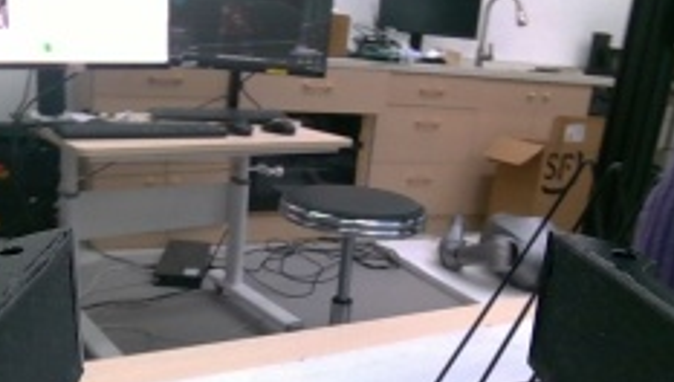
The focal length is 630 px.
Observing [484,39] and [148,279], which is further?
[484,39]

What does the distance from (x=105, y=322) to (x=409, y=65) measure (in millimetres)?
1877

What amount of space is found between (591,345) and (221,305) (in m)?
2.135

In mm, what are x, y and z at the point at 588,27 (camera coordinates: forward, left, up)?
(4079, -1478, 968)

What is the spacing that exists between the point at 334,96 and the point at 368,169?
42.1cm

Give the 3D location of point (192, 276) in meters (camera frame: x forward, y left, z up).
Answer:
(2.285, 0.542, -0.318)

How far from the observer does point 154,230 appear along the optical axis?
76.54 inches

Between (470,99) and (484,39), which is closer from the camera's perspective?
(470,99)

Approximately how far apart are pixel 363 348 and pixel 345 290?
35.63 inches

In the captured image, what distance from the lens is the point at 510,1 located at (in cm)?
382.2

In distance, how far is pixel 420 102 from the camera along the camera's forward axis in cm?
312.3

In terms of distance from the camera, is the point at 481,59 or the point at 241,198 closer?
the point at 241,198

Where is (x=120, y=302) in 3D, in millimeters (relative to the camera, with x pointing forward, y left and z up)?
(2087, 755, -386)

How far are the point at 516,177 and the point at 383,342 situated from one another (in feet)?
8.982

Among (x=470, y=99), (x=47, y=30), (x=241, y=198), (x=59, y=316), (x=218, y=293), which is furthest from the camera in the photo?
(x=470, y=99)

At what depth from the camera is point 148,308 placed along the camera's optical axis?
6.769 feet

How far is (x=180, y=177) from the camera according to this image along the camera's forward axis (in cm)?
253.7

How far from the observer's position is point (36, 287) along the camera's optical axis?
0.080m

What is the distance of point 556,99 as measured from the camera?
350.8 centimetres

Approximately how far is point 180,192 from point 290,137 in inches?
17.56

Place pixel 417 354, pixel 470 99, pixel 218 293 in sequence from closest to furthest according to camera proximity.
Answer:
pixel 417 354
pixel 218 293
pixel 470 99

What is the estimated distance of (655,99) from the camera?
1.437 meters

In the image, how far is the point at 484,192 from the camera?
3.414m
